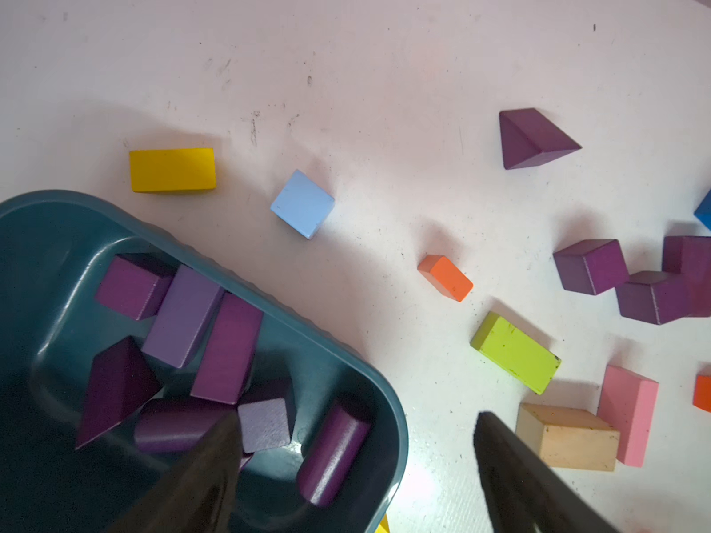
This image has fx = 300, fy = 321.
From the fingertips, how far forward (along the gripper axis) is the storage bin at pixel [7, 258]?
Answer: ~75 mm
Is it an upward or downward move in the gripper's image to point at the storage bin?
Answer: up
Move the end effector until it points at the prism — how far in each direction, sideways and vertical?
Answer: right 116 mm, up 66 mm
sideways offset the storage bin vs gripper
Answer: left 180 mm
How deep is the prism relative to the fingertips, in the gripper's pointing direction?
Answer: ~152 mm
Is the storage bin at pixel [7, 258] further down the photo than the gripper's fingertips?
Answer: no
